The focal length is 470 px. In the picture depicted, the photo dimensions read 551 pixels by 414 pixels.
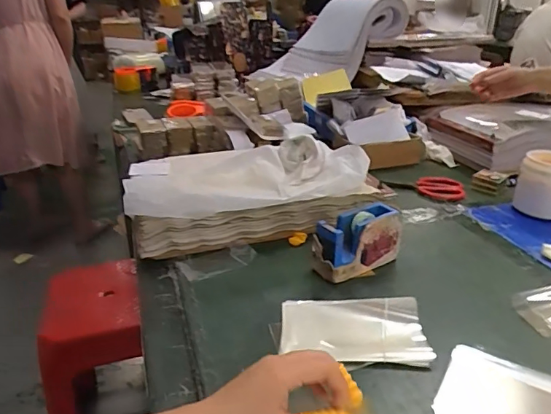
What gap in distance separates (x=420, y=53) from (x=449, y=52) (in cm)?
14.2

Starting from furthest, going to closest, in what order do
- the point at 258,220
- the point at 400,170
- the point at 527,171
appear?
the point at 400,170, the point at 527,171, the point at 258,220

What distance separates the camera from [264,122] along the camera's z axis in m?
1.12

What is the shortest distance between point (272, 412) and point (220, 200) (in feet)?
1.35

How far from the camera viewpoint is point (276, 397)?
0.37 metres

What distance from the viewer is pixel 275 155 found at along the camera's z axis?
0.84 m

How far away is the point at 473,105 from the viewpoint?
1237 mm

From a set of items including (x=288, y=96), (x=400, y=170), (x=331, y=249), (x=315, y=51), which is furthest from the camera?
(x=315, y=51)

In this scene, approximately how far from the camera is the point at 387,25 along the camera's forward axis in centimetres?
157.4

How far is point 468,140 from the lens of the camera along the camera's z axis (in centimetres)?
110.2

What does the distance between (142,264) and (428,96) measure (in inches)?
34.80

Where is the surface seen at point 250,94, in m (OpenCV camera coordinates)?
(-0.066, -0.294, 1.217)

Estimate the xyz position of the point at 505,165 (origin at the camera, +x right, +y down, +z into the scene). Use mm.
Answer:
(509, -91, 1033)

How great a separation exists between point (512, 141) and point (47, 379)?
45.39 inches

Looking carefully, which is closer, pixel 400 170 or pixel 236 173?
pixel 236 173

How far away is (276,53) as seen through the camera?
2092 millimetres

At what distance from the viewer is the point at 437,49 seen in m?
1.64

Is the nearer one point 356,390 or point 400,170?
point 356,390

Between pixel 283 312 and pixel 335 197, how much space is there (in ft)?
0.83

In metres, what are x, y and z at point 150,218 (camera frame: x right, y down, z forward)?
(-0.192, 0.017, 0.716)

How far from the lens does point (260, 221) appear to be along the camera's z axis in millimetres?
766

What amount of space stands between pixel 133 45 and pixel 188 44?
1.05 metres

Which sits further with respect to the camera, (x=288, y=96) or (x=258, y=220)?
(x=288, y=96)
